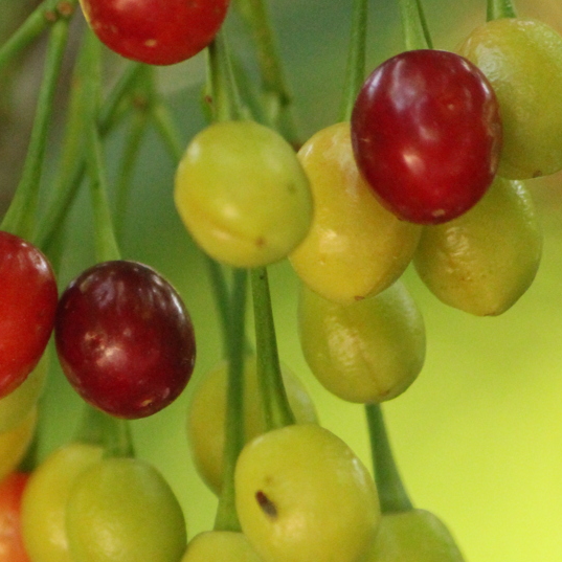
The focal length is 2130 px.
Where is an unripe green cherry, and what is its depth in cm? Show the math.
Pixel: (347, 225)
Edges: (326, 128), (365, 298)
Apparent size = √((365 - 326)² + (298 - 128)²) = 174 px
Actual size ≈ 1.4 cm
Distance = focal length · actual size / apparent size = 2130 · 1.4 / 174 = 17.1 cm
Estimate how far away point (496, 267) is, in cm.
17.7
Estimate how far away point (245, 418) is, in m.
0.197
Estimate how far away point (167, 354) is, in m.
0.181
